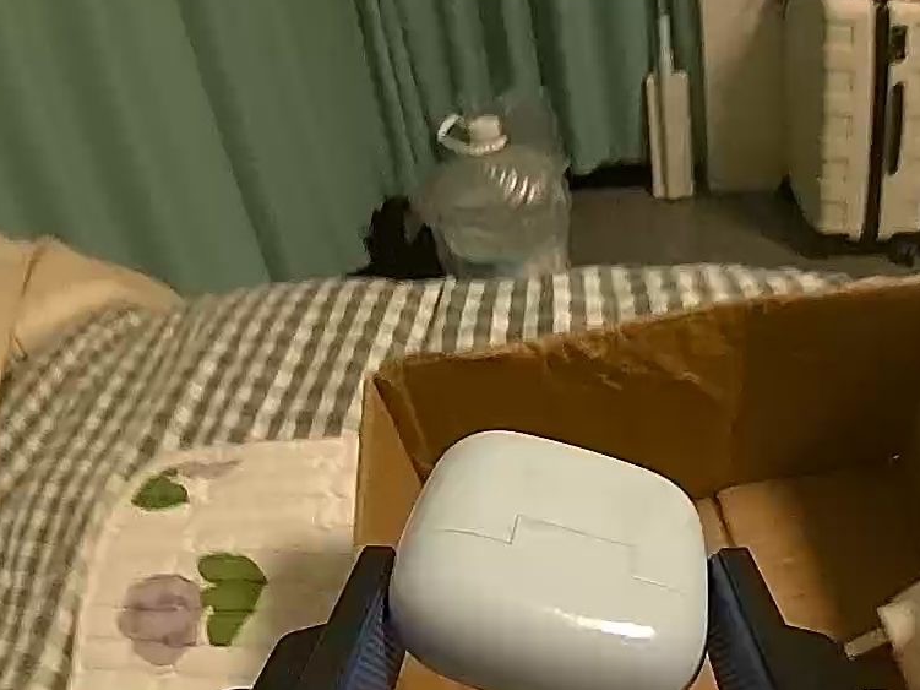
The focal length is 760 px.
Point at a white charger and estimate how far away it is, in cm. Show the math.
Pixel: (551, 568)
Edges: (403, 532), (706, 619)
Span in the image = √((706 - 403)² + (619 - 532)²) = 315 px
True span ≈ 4.5 cm
Depth = focal length × true span / span in the image = 760 × 4.5 / 315 = 10.9 cm
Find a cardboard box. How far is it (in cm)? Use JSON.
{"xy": [864, 435], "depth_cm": 30.2}
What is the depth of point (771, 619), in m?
0.095
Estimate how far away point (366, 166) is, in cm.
196.8
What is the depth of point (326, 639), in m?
0.089
